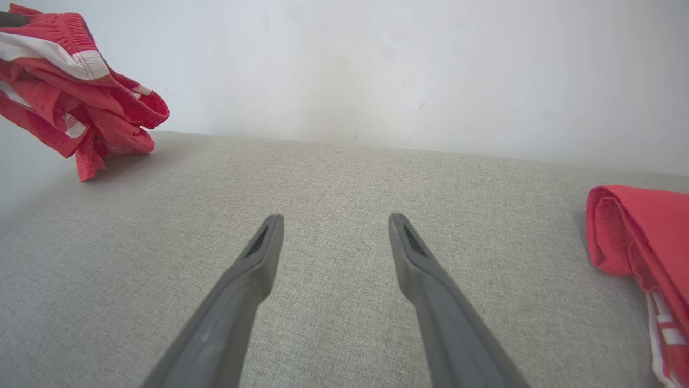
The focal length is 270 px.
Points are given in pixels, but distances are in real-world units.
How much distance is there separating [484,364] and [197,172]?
1.104ft

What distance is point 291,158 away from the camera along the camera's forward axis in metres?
0.327

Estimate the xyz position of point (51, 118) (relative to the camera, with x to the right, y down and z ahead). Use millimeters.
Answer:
(-302, -76, 259)

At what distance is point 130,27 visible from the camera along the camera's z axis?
510 millimetres

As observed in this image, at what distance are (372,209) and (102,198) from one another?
310 millimetres

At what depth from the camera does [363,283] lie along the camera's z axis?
0.591 ft

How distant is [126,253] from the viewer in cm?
22.4

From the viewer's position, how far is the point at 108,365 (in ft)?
0.519

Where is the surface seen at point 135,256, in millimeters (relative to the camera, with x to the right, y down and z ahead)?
(-176, 54, 219)

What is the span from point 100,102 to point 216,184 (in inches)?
5.99

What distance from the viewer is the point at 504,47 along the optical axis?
1.107 ft

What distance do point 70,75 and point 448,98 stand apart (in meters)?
0.448

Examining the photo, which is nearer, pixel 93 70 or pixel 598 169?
pixel 93 70

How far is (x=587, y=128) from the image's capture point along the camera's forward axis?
1.180 ft

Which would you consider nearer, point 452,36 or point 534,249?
point 534,249

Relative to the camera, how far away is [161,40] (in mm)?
508

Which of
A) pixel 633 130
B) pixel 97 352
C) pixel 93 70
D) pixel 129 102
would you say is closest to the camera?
pixel 97 352

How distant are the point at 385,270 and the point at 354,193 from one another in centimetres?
9.1

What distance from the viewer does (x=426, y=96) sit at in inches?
16.15

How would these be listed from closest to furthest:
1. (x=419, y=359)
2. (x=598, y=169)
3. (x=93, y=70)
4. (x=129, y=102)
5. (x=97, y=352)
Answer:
(x=419, y=359), (x=97, y=352), (x=93, y=70), (x=598, y=169), (x=129, y=102)

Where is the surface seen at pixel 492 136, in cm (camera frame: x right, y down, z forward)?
(23.5, -8.9, 41.2)

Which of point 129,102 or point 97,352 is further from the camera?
point 129,102
